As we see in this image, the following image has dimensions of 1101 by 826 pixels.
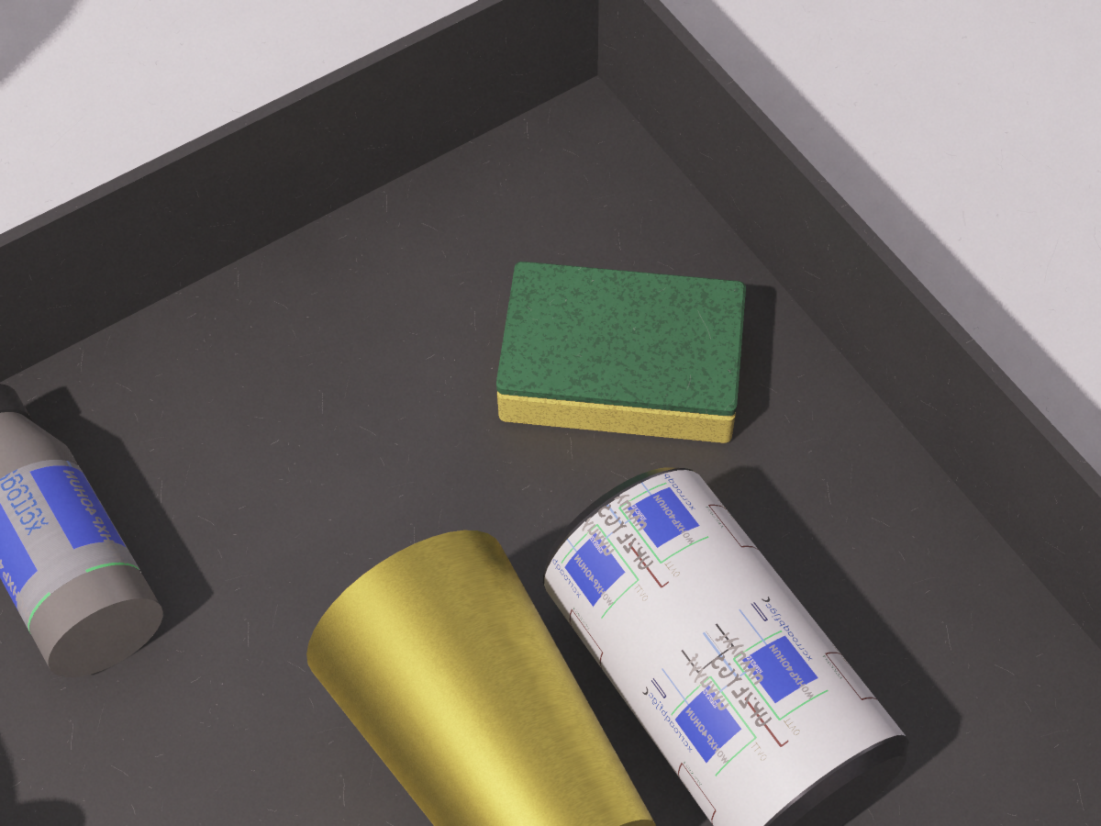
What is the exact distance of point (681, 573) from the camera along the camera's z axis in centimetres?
55.3

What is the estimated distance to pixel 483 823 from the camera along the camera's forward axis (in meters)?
0.515

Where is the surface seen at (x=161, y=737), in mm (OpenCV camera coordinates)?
(-134, 112, 597)

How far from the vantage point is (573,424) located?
65.1cm

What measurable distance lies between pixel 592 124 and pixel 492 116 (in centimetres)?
4.3

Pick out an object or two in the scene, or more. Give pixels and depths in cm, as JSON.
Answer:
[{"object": "can", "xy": [720, 658], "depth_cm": 53.9}]

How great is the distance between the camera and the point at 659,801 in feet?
1.912

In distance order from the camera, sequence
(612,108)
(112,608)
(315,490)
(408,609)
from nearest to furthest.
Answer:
(408,609) < (112,608) < (315,490) < (612,108)

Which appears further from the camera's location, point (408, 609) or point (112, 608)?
point (112, 608)

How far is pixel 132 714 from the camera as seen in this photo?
601mm

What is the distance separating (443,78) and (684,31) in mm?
98

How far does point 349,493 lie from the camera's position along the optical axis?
2.110 ft

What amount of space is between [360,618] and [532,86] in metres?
0.275

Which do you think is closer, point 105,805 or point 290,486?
point 105,805

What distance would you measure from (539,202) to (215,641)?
225 mm

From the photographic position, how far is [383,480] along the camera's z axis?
64.6 centimetres

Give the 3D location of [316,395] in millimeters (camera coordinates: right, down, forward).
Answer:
(-90, -7, 665)

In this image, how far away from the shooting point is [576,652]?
0.610 metres
